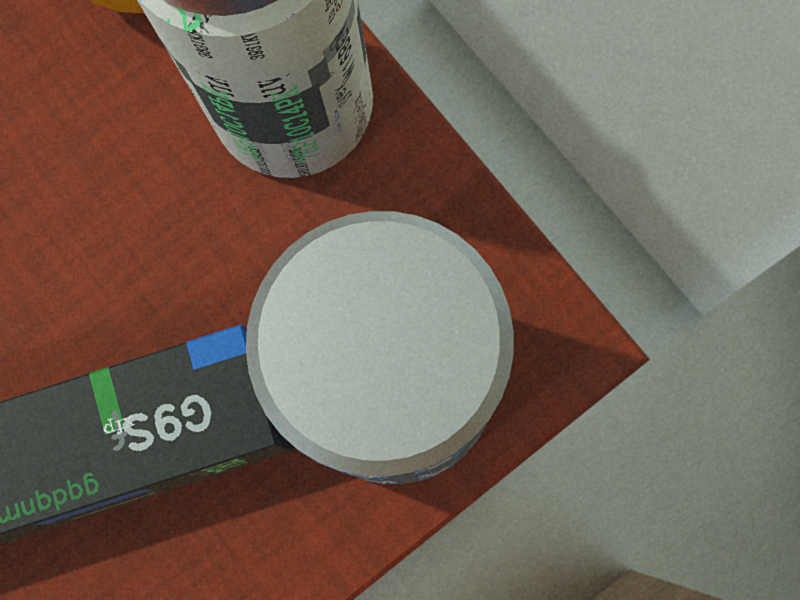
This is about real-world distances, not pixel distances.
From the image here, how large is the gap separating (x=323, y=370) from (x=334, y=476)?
113 mm

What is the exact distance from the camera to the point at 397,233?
11.64 inches

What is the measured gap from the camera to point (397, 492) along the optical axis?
0.391 meters

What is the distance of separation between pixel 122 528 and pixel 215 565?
3.7 centimetres

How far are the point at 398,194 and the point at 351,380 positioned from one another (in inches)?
5.48

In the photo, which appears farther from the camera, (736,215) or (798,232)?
(736,215)

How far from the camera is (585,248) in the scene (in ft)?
3.511

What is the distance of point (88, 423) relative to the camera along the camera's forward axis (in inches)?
14.25

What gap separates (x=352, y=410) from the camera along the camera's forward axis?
0.287 m

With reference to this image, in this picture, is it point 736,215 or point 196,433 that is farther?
point 736,215

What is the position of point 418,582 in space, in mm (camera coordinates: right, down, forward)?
(18, 268, 1015)

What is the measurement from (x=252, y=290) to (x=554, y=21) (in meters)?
0.555

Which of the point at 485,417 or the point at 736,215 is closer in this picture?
the point at 485,417

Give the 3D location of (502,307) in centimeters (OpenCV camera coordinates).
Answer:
(2.8, 0.2, 29.3)

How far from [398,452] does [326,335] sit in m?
0.037

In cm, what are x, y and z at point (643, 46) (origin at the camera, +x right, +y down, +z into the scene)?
(17.6, -18.3, 77.1)

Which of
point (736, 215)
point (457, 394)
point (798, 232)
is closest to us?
point (457, 394)

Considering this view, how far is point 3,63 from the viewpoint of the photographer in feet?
1.406

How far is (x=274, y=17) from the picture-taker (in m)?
0.285

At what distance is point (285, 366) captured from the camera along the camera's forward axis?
29.0 centimetres

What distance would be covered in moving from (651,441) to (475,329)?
0.785m

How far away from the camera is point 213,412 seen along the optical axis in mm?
361

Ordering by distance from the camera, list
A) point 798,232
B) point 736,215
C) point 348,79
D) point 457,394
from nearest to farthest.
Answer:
point 457,394
point 348,79
point 798,232
point 736,215
